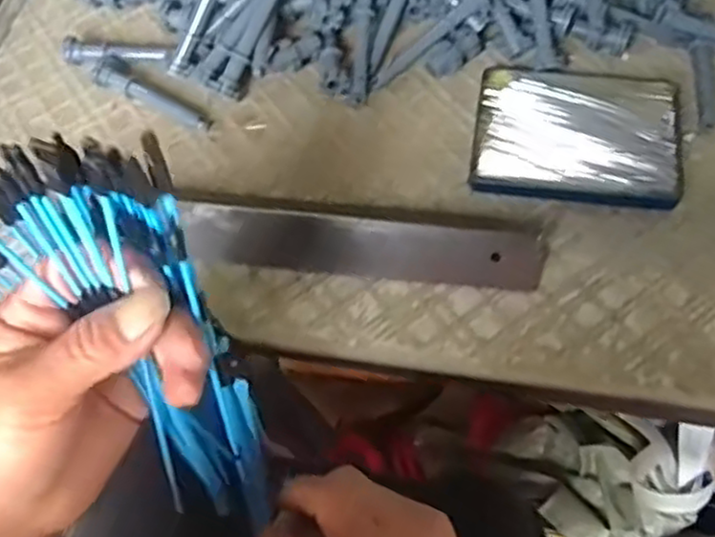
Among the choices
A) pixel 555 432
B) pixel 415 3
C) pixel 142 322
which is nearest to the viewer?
pixel 142 322

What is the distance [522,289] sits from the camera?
1.355 ft

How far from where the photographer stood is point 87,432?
28.0 centimetres

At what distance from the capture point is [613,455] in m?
0.913

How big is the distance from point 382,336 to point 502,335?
6.8cm

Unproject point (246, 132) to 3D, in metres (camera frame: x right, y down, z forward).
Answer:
(-0.076, -0.093, 0.482)

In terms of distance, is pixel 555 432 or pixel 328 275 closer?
pixel 328 275

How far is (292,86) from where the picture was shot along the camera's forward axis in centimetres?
49.9

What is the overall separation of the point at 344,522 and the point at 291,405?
2.672 ft

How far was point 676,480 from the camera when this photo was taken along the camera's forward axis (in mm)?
856

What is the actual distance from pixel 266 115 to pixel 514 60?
176 millimetres

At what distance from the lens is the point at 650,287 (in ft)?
1.327

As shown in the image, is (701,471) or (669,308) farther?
(701,471)

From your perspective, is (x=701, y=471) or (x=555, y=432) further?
(x=555, y=432)

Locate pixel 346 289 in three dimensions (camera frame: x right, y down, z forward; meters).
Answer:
(-0.007, 0.013, 0.425)

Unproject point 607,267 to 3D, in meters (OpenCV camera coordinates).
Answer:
(0.147, -0.001, 0.413)

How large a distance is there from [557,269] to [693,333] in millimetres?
81

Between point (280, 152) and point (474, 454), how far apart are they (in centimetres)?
69.7

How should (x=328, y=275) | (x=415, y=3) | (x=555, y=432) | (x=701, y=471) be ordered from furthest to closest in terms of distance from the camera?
1. (x=555, y=432)
2. (x=701, y=471)
3. (x=415, y=3)
4. (x=328, y=275)

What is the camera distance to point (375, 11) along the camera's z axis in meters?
0.498

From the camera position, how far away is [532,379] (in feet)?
1.282

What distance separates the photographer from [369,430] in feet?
3.663

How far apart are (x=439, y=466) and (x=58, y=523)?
825mm
